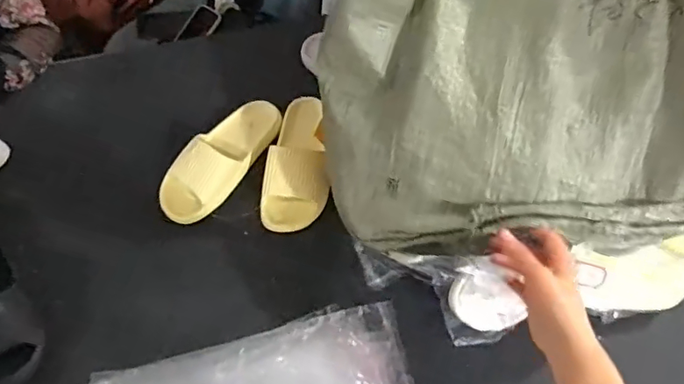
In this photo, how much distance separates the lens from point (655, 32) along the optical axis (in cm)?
54.1

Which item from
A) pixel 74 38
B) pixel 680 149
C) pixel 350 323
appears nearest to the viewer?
pixel 680 149

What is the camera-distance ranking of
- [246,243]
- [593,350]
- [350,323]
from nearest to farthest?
[593,350], [350,323], [246,243]

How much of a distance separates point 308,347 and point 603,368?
1.215 ft

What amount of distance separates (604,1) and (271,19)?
1.033m

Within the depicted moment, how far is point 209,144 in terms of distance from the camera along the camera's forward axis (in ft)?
2.784

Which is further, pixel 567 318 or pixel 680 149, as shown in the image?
pixel 680 149

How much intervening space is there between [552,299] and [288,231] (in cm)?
43.4

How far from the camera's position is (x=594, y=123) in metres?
0.559

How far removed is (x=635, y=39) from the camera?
550 mm

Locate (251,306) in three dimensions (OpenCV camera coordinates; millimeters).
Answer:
(-137, 173, 791)

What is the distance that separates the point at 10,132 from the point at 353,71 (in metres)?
0.648

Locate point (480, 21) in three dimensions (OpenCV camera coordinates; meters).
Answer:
(0.156, -0.192, 0.590)

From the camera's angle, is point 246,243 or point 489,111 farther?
point 246,243

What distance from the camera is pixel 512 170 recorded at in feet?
1.847

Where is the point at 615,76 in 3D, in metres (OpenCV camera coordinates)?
(0.291, -0.123, 0.557)

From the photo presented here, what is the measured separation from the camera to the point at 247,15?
4.725 ft

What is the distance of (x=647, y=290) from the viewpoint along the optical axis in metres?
0.705

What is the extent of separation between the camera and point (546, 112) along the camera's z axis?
55.6cm

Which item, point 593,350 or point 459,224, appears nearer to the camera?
point 593,350

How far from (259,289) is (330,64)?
35.5 centimetres

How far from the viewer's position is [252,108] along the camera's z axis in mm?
911

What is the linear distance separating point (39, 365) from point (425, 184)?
581 millimetres
